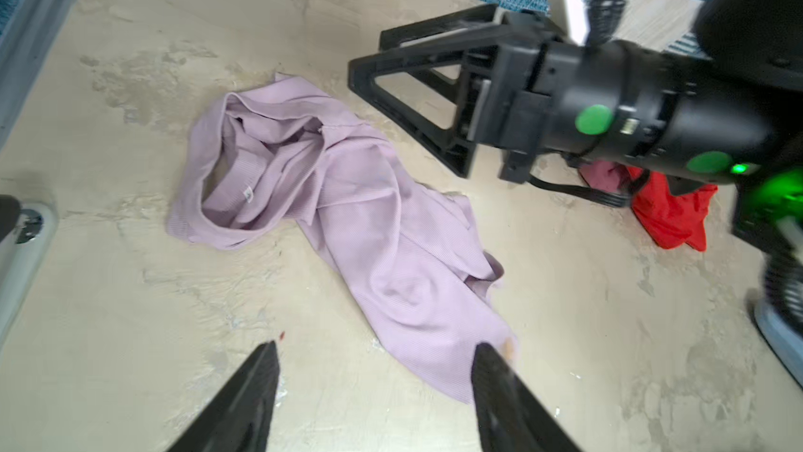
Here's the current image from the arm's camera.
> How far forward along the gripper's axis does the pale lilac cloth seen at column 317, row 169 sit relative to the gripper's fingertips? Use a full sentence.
The gripper's remaining advance to be level with the pale lilac cloth seen at column 317, row 169 is 24.8 cm.
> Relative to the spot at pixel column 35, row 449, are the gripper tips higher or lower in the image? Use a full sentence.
The gripper tips are higher in the image.
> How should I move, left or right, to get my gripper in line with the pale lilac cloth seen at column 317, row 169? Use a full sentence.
To reach the pale lilac cloth seen at column 317, row 169, the hand has to go left.
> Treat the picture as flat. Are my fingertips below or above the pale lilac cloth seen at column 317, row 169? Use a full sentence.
The fingertips appear below the pale lilac cloth seen at column 317, row 169 in the picture.
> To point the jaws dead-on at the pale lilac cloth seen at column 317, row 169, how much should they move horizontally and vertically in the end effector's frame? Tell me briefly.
Shift 5.9 cm to the left and 5.5 cm down.
